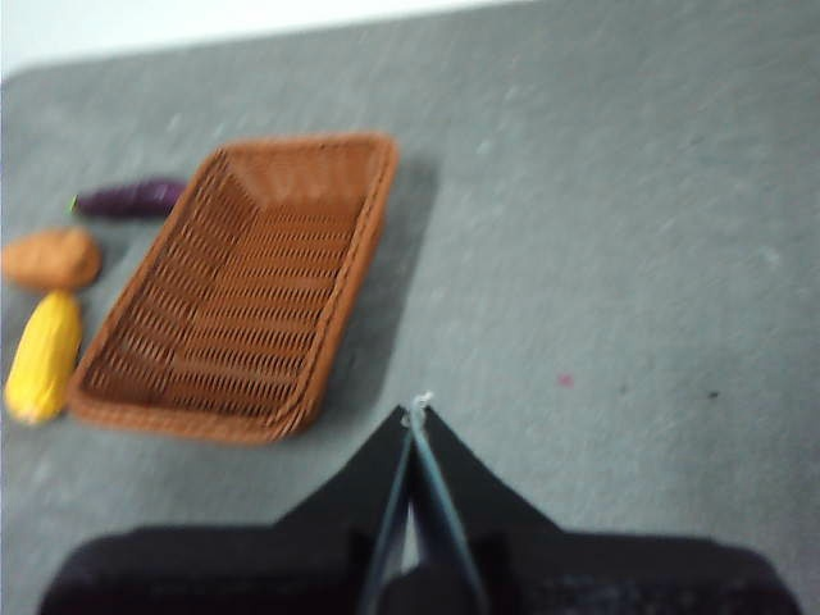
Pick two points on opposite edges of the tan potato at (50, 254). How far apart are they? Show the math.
True size ~ 5.7 cm
Edges: (49, 229), (52, 288)
Size in pixels = sqrt((52 - 49)**2 + (288 - 229)**2) = 59 px
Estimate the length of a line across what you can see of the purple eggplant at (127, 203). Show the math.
True size ~ 3.2 cm
Edges: (126, 185), (128, 217)
Size in pixels = sqrt((128 - 126)**2 + (217 - 185)**2) = 32 px
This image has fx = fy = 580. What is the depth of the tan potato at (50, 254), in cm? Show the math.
Distance from the camera = focal length * true size / size in pixels = 580 * 5.7 / 59 = 56.0 cm
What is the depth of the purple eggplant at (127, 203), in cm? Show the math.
Distance from the camera = focal length * true size / size in pixels = 580 * 3.2 / 32 = 58.0 cm
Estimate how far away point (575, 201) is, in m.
0.478
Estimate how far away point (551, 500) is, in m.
0.349
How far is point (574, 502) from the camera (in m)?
0.346
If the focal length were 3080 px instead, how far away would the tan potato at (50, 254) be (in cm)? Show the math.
Distance from the camera = focal length * true size / size in pixels = 3080 * 5.7 / 59 = 297.6 cm
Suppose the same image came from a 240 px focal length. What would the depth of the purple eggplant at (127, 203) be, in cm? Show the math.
Distance from the camera = focal length * true size / size in pixels = 240 * 3.2 / 32 = 24.0 cm
